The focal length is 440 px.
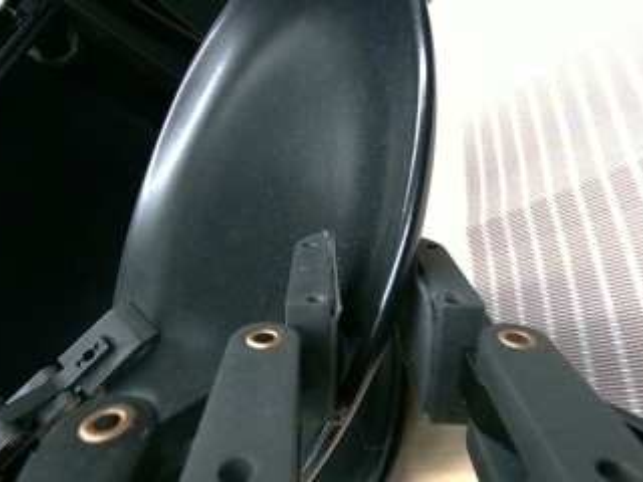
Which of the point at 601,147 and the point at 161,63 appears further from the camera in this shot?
the point at 161,63

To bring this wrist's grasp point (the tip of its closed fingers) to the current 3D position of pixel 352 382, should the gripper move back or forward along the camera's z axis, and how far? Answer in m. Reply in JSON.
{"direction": "back", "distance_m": 0.028}

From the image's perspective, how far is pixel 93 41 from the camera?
56.58 inches

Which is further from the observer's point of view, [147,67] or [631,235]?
[147,67]

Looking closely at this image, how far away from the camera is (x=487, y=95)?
0.993 ft

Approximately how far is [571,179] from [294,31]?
158mm

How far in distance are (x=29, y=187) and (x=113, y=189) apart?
245mm

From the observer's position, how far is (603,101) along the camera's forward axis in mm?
228

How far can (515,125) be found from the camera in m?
0.270

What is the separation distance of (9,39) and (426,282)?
65.06 inches

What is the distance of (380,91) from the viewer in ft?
0.431

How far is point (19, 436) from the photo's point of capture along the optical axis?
0.569 ft

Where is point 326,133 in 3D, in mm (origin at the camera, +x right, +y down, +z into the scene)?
(2, -42, 170)

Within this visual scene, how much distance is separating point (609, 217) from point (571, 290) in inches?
1.51

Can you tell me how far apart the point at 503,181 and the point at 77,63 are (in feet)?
5.217

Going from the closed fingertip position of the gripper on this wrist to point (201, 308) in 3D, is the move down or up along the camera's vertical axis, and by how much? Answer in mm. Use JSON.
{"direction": "down", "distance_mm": 25}

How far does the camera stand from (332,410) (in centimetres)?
7.9

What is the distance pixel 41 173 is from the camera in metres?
1.362

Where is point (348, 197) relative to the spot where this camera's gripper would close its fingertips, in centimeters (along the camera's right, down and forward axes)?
(-0.2, -2.0, 3.0)

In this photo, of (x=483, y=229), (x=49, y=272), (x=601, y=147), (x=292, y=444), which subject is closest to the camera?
(x=292, y=444)

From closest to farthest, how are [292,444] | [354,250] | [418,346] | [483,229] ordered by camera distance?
[292,444] < [418,346] < [354,250] < [483,229]

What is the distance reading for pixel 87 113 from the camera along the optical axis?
1472 millimetres

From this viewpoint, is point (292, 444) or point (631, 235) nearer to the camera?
point (292, 444)

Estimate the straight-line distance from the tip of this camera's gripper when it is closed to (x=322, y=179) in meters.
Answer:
0.062

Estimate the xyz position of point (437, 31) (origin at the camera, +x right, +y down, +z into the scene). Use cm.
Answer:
(10.4, -18.9, 39.0)

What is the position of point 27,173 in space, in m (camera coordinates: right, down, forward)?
(-0.897, -0.205, 1.339)

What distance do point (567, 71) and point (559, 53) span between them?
2.0cm
